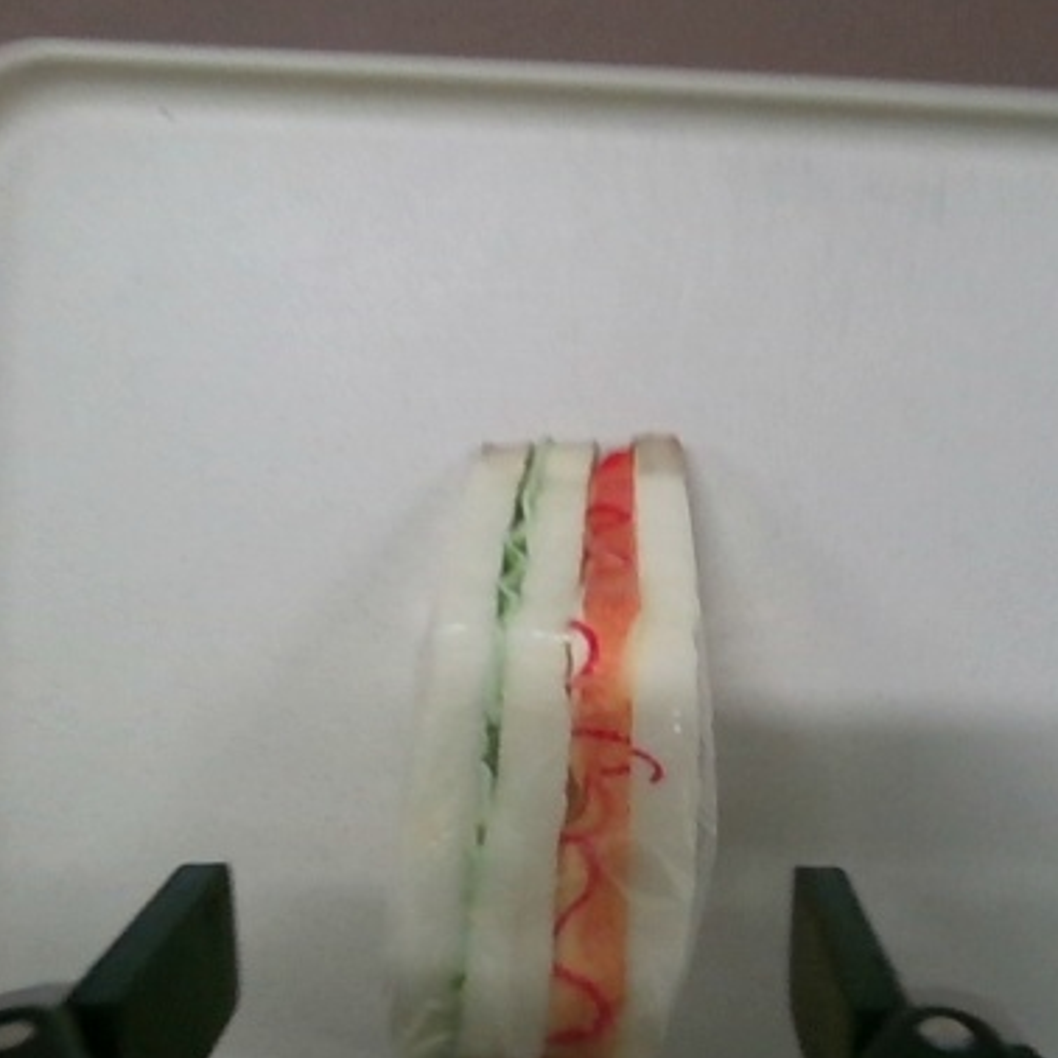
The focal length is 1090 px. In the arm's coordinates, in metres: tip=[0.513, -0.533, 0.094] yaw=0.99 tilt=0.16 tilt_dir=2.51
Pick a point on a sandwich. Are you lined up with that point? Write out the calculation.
Sandwich: at (552, 813)
Going straight down, the gripper lands at: (523, 880)
Offset right in the image ≈ 0.005 m
Offset up in the image ≈ 0.011 m
Image right, in the arm's axes = (cos(yaw), sin(yaw)) = (cos(0.99), sin(0.99)) = (0.549, 0.836)
Image up, in the arm's axes = (-sin(yaw), cos(yaw)) = (-0.836, 0.549)
Move = offset right × image right + offset up × image up = 0.005 × (0.549, 0.836) + 0.011 × (-0.836, 0.549) = (-0.006, 0.010) m
Target = tip + move = (0.513, -0.533) + (-0.006, 0.010) = (0.507, -0.523) m
Length of the move = √((-0.006)² + 0.010²) = 0.012 m
Lined up (within 0.02 m)? 0.012 < 0.02, so yes
